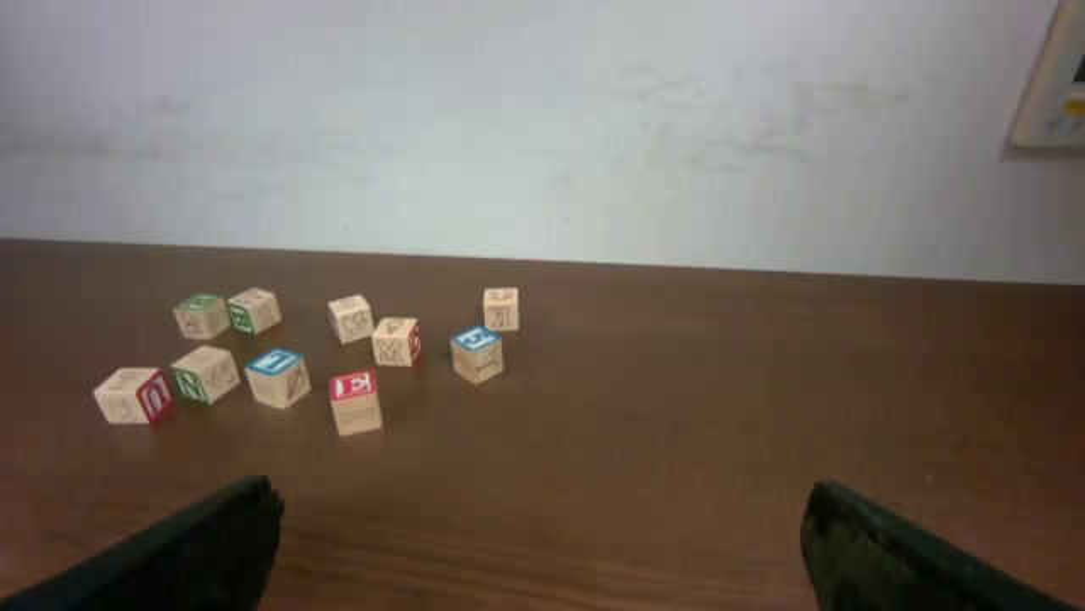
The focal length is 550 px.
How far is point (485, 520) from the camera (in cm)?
31.3
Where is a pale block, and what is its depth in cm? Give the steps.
Position in the image: (277, 374)
Edges: (266, 353), (291, 403)
Apparent span = sqrt((291 - 266)^2 + (403 - 353)^2) = 56 px
Physical span: about 4.3 cm
Depth = focal length * physical span / apparent span = 550 * 4.3 / 56 = 42.2 cm
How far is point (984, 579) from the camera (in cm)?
6.1
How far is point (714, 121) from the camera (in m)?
0.545
